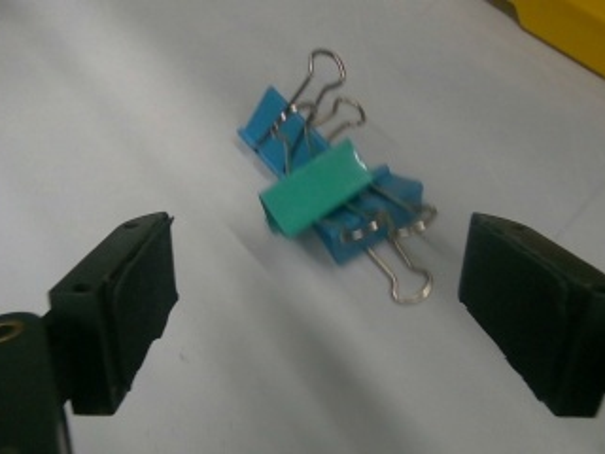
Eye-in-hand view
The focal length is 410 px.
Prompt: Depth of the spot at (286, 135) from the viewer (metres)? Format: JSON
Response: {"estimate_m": 0.173}

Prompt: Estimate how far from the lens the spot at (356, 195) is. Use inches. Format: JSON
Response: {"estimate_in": 6.3}

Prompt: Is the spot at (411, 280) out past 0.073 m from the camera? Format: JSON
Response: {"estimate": true}

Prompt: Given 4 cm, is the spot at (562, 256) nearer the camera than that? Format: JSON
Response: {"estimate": false}

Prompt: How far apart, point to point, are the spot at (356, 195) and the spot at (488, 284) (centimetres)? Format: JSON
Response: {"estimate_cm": 7.6}

